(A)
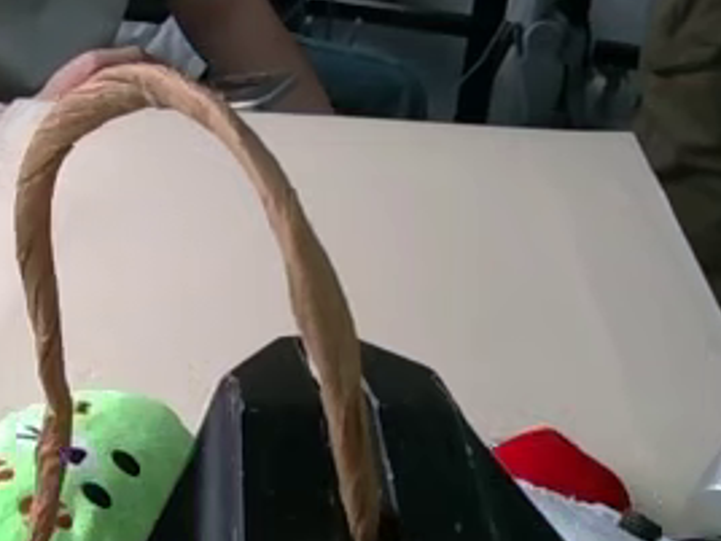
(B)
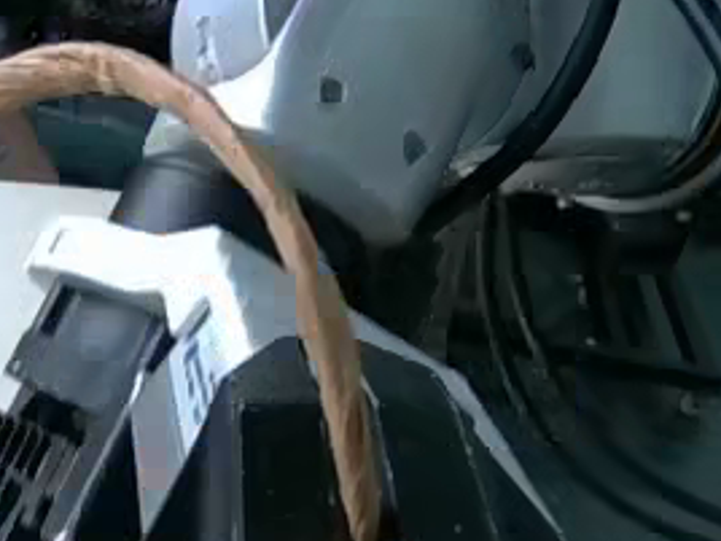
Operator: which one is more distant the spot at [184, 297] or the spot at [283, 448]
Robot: I'd go with the spot at [184, 297].
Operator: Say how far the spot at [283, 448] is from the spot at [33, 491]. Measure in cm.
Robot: ~10.8 cm
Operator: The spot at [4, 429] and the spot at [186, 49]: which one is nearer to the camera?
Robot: The spot at [4, 429] is closest.
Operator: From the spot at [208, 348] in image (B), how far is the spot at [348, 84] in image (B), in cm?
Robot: Approximately 7.6 cm.
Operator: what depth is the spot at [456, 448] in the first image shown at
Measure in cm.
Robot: I'd estimate 7.4 cm.
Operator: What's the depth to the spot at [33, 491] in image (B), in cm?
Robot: About 16.3 cm from the camera.
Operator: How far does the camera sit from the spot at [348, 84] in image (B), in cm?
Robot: Roughly 18.9 cm.
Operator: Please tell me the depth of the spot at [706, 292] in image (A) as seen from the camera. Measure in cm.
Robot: Maybe 48.0 cm.
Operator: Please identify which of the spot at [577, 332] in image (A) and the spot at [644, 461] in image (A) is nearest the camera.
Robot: Closer: the spot at [644, 461] in image (A)
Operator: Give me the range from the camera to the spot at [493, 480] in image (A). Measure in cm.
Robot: It's roughly 7.2 cm from the lens.
